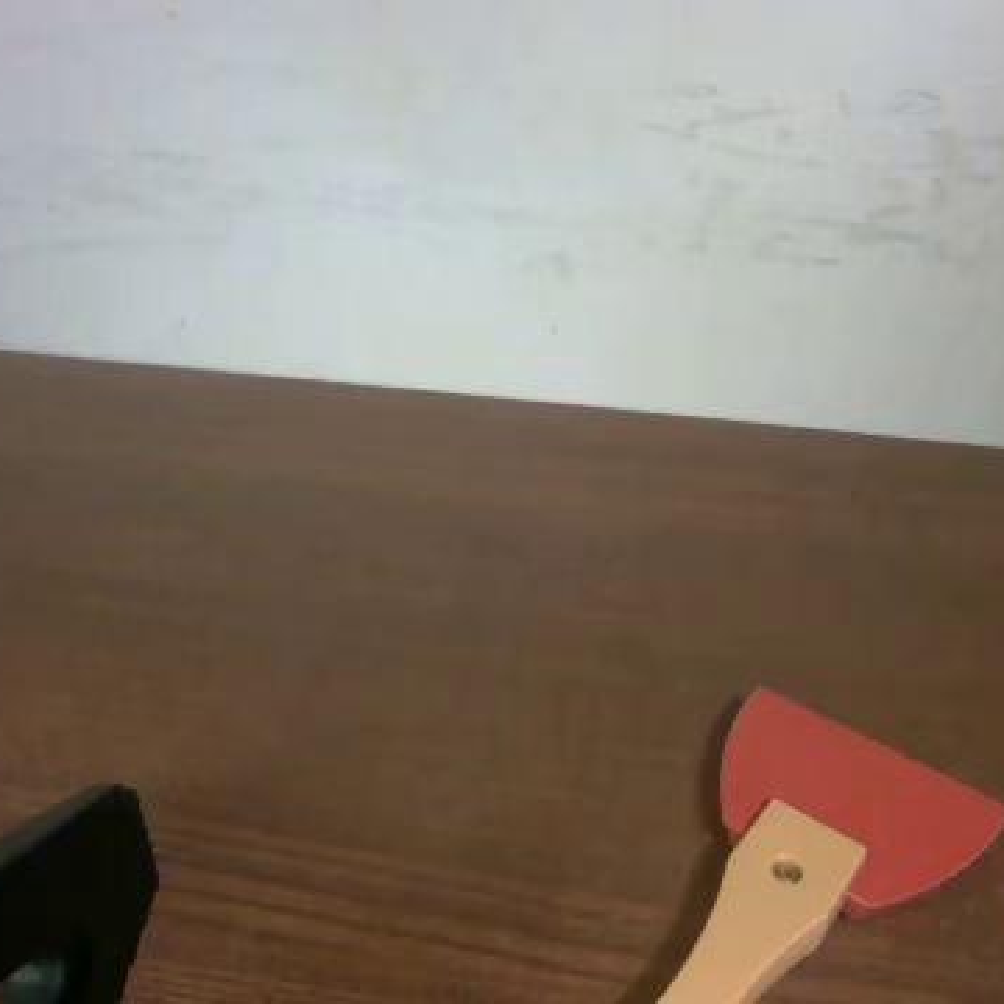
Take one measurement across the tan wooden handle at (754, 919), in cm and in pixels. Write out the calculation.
True size ≈ 3.0 cm
Edge pixels: (717, 901), (812, 947)
Size in the image = √((812 − 717)² + (947 − 901)²) = 106 px
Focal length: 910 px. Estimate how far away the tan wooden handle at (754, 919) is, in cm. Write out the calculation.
Distance from the camera = focal length × true size / size in the image = 910 × 3.0 / 106 = 25.8 cm
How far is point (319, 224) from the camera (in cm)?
59.8
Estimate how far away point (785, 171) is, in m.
0.550
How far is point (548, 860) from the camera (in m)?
0.300
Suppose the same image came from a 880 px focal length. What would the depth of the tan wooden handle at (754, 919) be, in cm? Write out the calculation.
Distance from the camera = focal length × true size / size in the image = 880 × 3.0 / 106 = 24.9 cm
